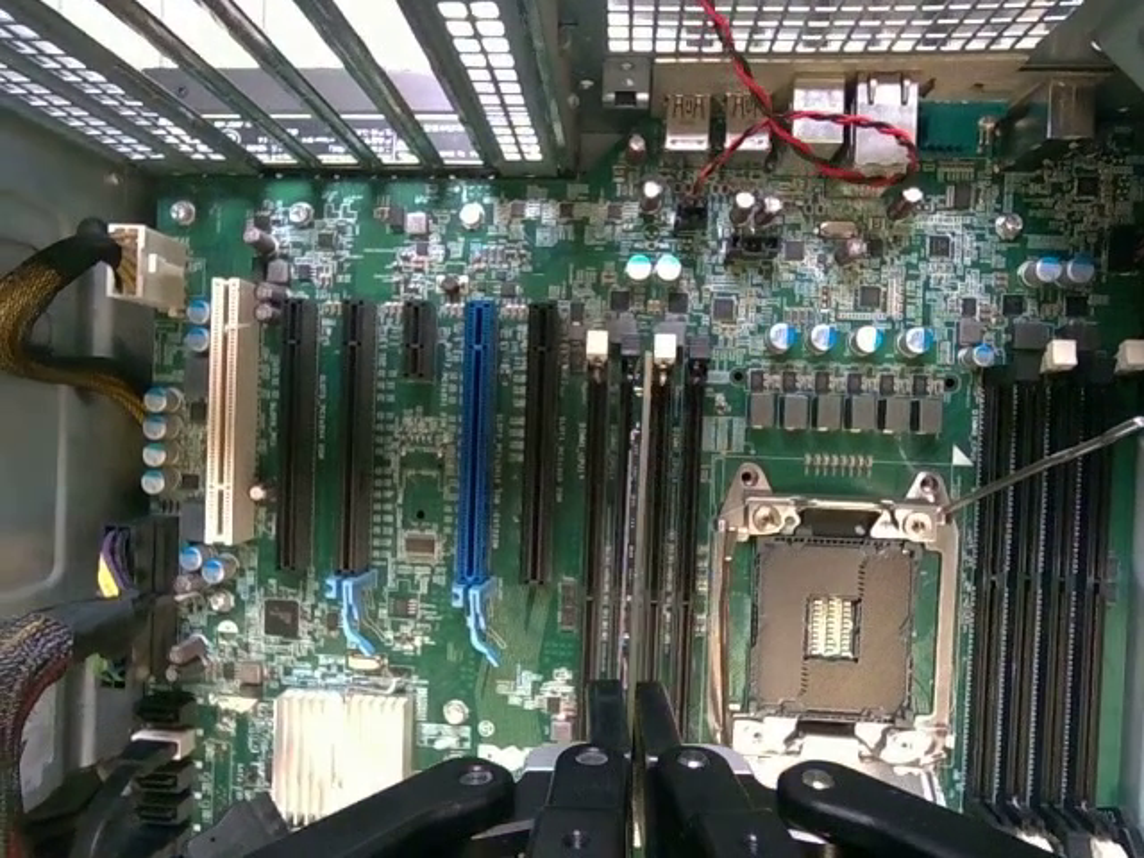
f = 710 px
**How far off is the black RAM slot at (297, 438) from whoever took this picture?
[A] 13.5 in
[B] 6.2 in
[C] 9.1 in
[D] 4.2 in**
C

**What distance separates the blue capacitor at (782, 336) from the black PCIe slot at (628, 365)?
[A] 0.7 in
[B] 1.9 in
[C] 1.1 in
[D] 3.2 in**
B

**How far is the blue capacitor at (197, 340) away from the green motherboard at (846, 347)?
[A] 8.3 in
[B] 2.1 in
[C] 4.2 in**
A

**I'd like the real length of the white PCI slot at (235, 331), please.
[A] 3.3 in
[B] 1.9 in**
A

